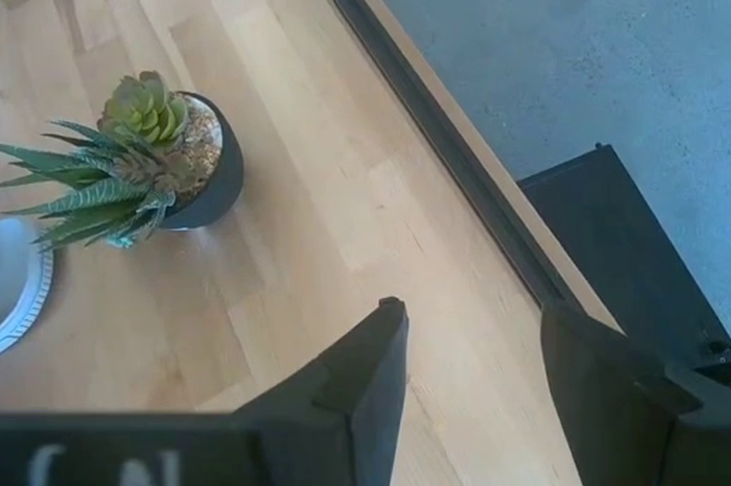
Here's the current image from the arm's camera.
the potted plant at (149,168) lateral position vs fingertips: 0.175 m left.
